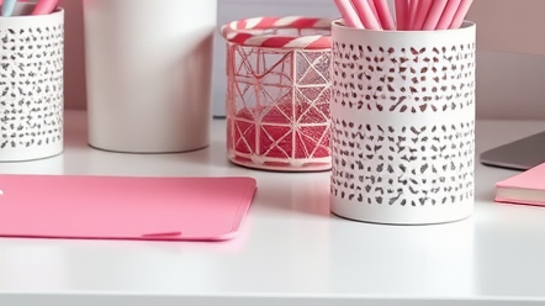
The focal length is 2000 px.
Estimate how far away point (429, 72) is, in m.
1.060
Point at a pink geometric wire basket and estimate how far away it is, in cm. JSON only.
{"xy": [279, 93], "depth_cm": 119.1}
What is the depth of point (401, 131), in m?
1.060
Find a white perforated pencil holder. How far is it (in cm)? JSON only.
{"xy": [403, 125], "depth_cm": 105.9}
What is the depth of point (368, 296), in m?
0.954
